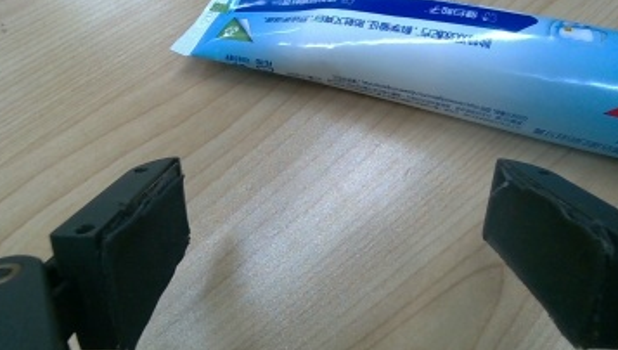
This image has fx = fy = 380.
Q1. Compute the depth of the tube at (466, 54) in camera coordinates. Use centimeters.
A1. 11.8 cm

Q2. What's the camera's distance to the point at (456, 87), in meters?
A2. 0.122 m

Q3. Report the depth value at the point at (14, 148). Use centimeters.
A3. 14.3 cm

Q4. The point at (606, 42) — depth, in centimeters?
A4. 11.0 cm

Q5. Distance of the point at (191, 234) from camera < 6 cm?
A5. no

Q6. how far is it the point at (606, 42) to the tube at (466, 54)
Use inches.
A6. 1.6 in

